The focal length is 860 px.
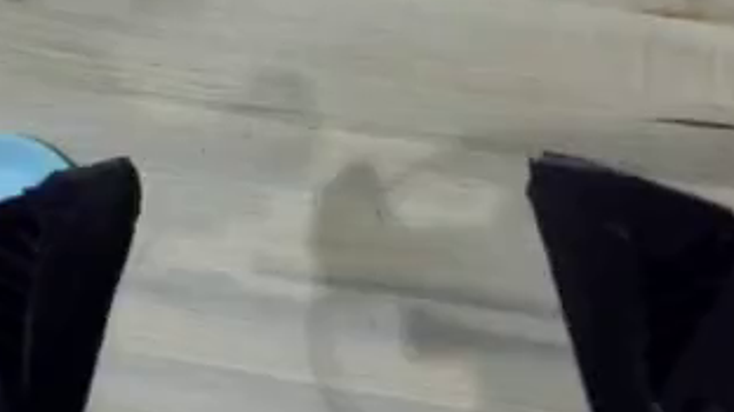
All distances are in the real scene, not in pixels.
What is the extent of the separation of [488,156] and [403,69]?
7.0 centimetres

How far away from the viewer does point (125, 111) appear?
49.8 centimetres

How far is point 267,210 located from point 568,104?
18.4cm

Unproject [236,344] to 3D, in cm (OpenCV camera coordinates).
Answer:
(-7.6, 7.9, 50.3)

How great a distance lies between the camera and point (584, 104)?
0.495 metres

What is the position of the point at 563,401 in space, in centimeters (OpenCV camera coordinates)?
(10.9, 10.8, 50.2)

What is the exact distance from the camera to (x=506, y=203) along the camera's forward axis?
49.8 centimetres

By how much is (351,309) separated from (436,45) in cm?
16.0

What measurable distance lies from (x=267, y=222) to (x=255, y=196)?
16 millimetres

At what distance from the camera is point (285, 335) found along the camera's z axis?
0.502 metres

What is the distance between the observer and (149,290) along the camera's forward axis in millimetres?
502

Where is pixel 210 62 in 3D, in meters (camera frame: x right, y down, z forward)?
(-0.092, -0.085, 0.497)

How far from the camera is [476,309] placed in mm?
501

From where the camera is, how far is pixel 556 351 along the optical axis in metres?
0.501

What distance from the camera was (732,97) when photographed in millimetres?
495

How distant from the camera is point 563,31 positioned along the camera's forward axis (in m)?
0.494

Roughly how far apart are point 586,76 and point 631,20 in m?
0.042

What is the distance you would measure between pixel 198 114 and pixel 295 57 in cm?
6.6
